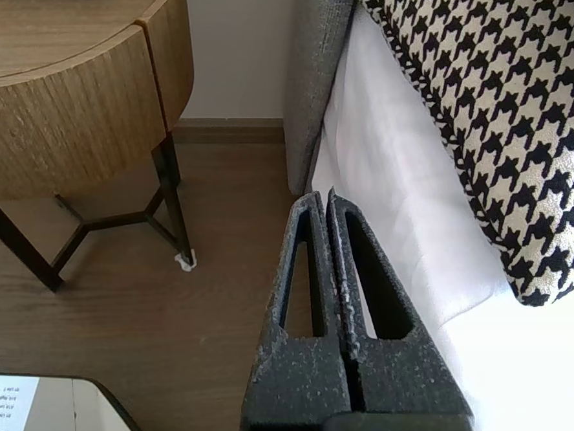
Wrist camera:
Prompt: Which is the closer of the two, the spot at pixel (27, 32) or the spot at pixel (27, 325)?
Response: spot at pixel (27, 32)

Prompt: Which is the closer of the two, the spot at pixel (33, 253) or the spot at pixel (247, 265)?
Response: spot at pixel (33, 253)

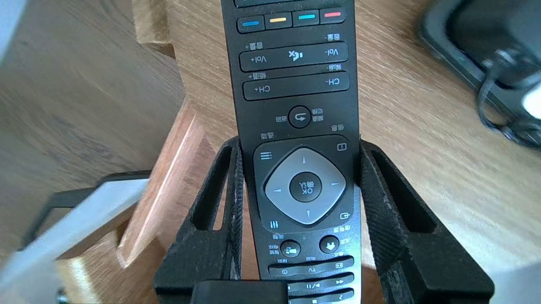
Prompt: Which is the closer of the two, the spot at pixel (41, 194) or the spot at pixel (290, 276)?
Response: spot at pixel (290, 276)

Prompt: Which is the closer of the two, the spot at pixel (410, 206) or the spot at pixel (164, 62)?
Response: spot at pixel (410, 206)

